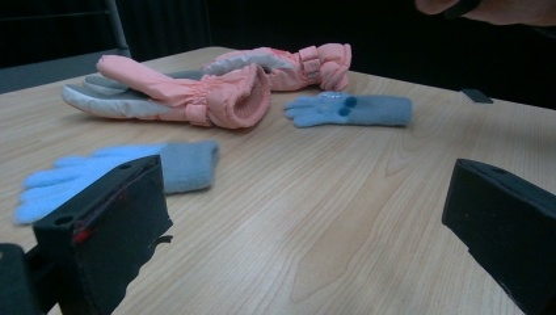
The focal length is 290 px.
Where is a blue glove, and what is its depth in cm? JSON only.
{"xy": [335, 108], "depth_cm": 30.1}
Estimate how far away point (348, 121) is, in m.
0.290
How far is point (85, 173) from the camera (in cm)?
21.2
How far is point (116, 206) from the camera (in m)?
0.068
